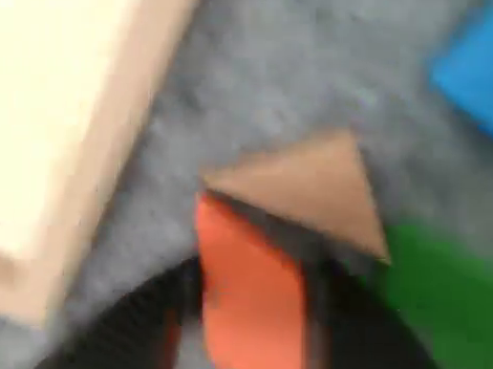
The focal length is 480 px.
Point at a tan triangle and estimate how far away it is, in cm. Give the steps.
Pixel: (312, 182)
Edge pixels: (293, 220), (329, 133)
Size in the image = √((329 − 293)² + (220 − 133)²) = 94 px
Actual size ≈ 2.1 cm
Distance = focal length × actual size / size in the image = 480 × 2.1 / 94 = 10.7 cm
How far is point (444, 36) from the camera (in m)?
0.10
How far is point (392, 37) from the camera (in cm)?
9.5
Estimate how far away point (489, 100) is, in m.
0.09
